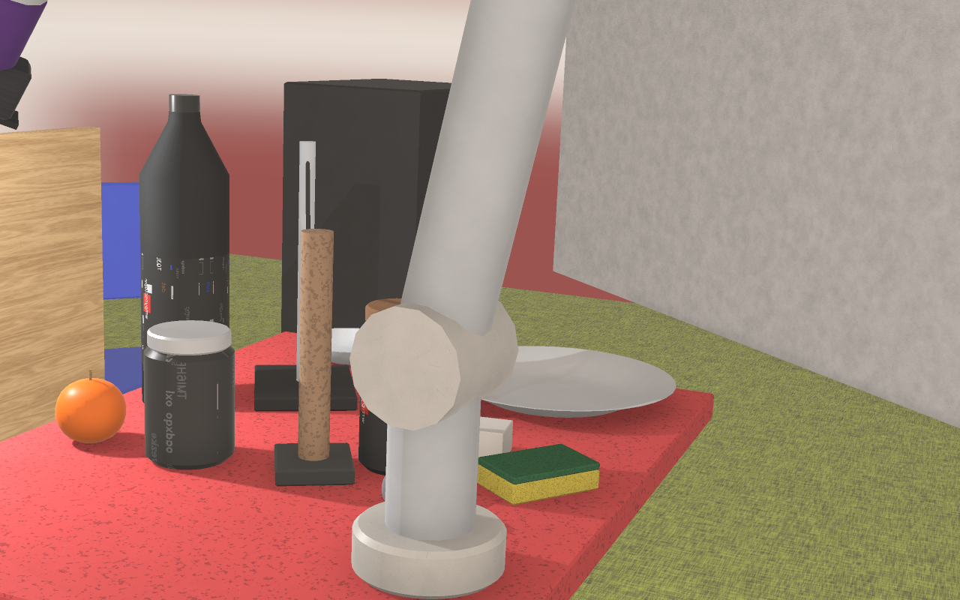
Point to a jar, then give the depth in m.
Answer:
[189, 394], 1.074 m

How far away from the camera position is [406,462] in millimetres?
870

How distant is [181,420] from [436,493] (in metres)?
0.31

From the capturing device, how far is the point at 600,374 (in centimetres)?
143.4

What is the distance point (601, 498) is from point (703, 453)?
2819 millimetres

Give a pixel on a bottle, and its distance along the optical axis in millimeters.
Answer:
[184, 225], 1219 millimeters

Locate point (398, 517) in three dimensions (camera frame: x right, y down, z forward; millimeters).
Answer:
(-57, 153, 882)

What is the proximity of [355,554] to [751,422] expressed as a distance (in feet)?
11.19

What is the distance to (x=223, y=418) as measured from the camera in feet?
3.60

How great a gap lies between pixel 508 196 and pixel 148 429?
448 mm

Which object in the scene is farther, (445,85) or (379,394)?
(445,85)

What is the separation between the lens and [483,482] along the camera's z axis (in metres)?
1.08

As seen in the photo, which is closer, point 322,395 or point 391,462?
point 391,462

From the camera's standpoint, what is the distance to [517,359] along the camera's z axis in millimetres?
1461

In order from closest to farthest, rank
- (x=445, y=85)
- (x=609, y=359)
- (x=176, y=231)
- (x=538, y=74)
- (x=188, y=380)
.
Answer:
(x=538, y=74) < (x=188, y=380) < (x=176, y=231) < (x=609, y=359) < (x=445, y=85)

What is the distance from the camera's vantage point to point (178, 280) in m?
1.23

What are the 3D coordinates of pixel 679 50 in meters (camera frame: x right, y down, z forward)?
(0.878, -1.100, 5.531)

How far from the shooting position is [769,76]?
498.0 centimetres

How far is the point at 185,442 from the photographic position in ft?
3.55
